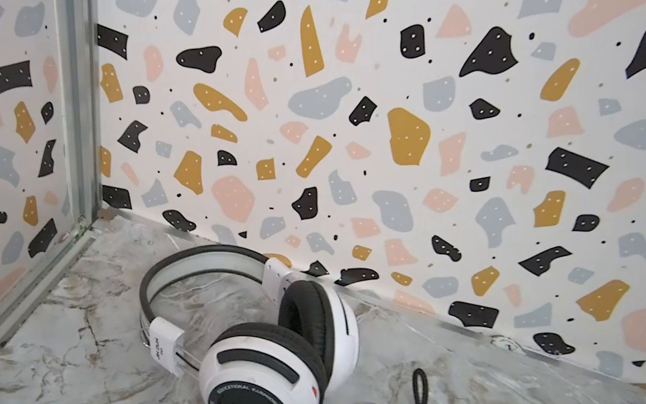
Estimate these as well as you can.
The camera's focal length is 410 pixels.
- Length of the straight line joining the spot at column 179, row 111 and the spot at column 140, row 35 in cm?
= 8.5
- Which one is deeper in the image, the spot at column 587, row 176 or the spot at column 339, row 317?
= spot at column 587, row 176
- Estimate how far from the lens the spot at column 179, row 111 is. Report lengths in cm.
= 47.6
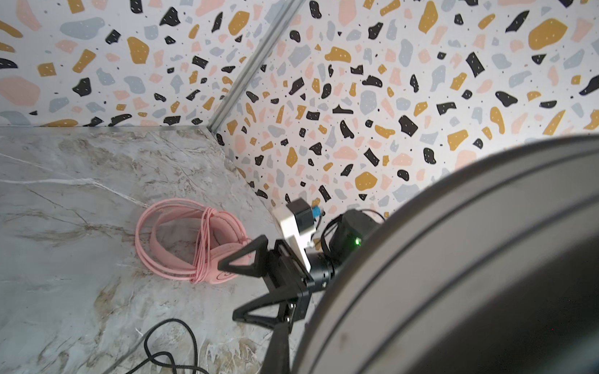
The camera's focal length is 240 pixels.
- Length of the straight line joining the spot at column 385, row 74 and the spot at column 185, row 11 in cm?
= 50.4
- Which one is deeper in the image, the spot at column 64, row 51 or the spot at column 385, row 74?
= spot at column 385, row 74
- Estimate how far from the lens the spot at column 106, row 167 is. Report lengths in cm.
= 52.0
